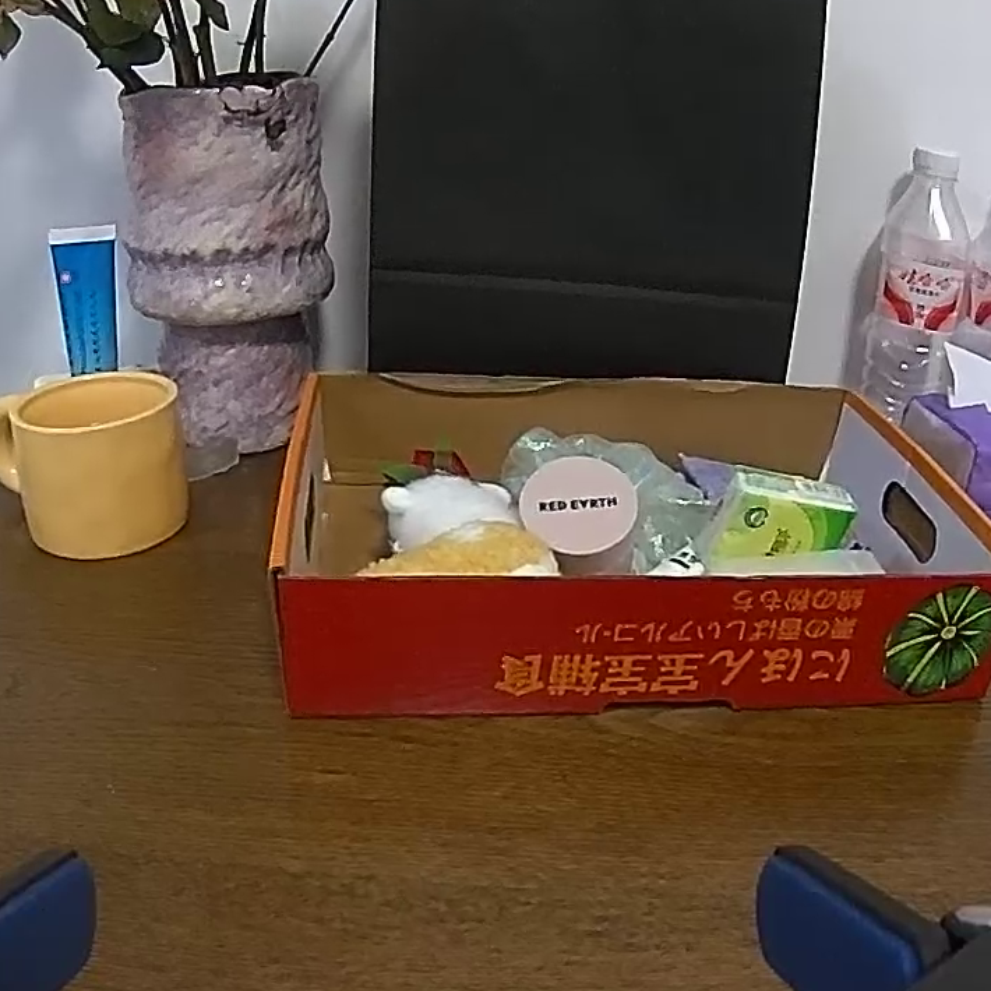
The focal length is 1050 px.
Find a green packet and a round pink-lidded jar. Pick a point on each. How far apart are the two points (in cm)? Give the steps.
Green packet: pixel (789, 519), depth: about 45.1 cm
Round pink-lidded jar: pixel (577, 505), depth: about 47.4 cm
Difference across the image: about 9.5 cm
Depth difference = 47.4 - 45.1 = 2.3 cm
Straight-line distance = sqrt(difference across the image^2 + depth difference^2) = sqrt(9.5^2 + 2.3^2) = 9.8 cm
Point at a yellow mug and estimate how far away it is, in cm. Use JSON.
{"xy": [91, 464], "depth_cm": 51.5}
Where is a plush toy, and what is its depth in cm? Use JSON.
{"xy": [458, 510], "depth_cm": 46.8}
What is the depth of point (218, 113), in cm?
53.8
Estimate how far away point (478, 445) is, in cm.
60.2
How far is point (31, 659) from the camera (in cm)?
46.3
